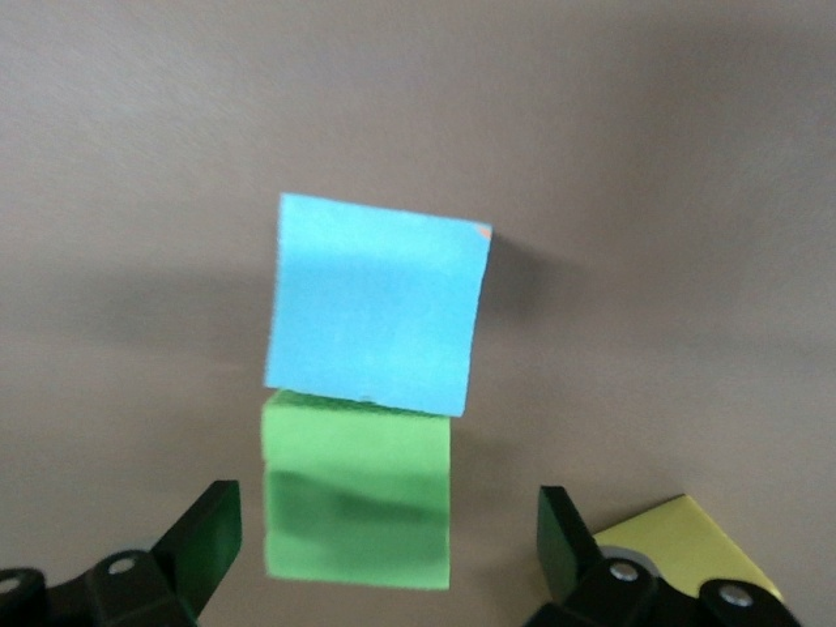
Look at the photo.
If the arm adds an item to the left end of the row formed by the green block seen at (358,470) and the yellow block seen at (692,551), which one does it go next to, the green block seen at (358,470) or the yellow block seen at (692,551)? the green block
Using the usual image convention with the origin at the top-left corner, which has a greater row index: the light blue block seen at (379,288) or the green block seen at (358,470)? the green block
If the image is rotated 180 degrees, which side of the light blue block seen at (379,288) does the yellow block seen at (692,551) end up on: right or left? left
